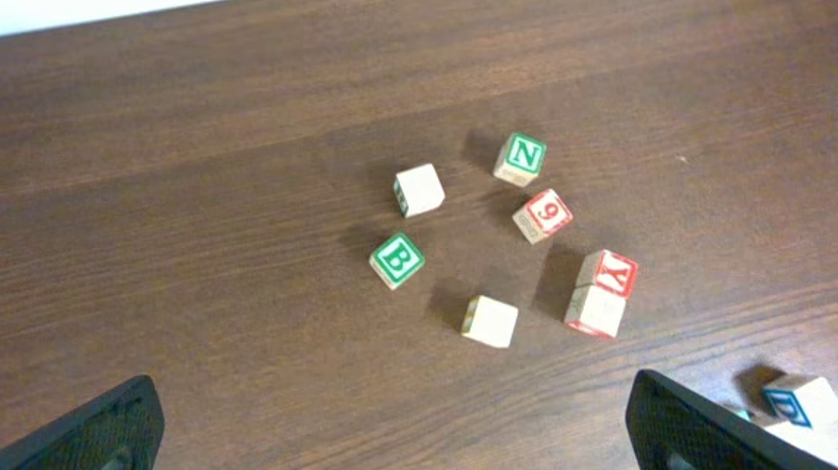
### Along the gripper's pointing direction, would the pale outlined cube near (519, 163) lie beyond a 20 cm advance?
yes

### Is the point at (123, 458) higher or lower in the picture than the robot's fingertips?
lower

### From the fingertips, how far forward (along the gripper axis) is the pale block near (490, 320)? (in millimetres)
221 mm

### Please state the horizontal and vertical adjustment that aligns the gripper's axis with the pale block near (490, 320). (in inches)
right by 2.7 in, down by 5.7 in

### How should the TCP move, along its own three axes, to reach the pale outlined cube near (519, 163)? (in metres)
right by 0.099 m, down by 0.051 m, forward by 0.307 m

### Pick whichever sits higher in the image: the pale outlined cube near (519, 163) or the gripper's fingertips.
the pale outlined cube near (519, 163)

